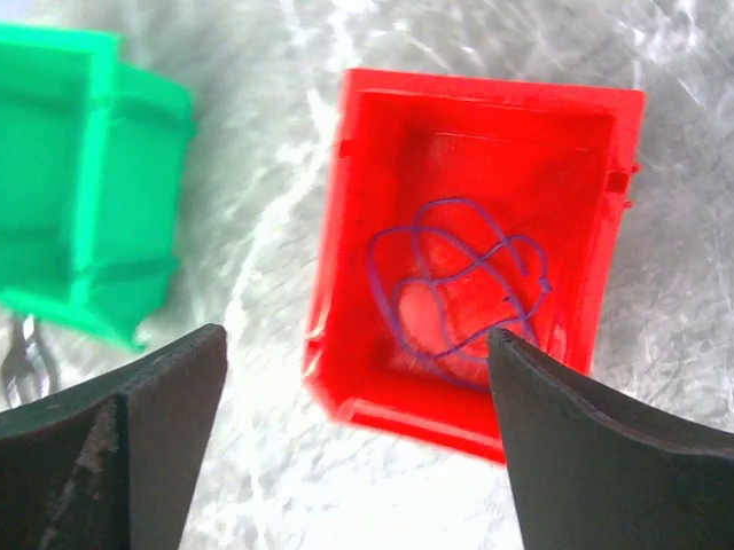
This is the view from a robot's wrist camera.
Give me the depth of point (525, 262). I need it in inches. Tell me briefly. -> The z-distance from the camera to point (525, 262) is 10.6 in.
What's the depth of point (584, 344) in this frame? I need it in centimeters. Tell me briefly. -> Point (584, 344) sits 20.0 cm from the camera.
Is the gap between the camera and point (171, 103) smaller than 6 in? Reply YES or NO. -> NO
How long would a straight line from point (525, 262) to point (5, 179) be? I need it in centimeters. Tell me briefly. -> Measured point to point, point (525, 262) and point (5, 179) are 32.9 cm apart.
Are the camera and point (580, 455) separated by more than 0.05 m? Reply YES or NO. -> YES
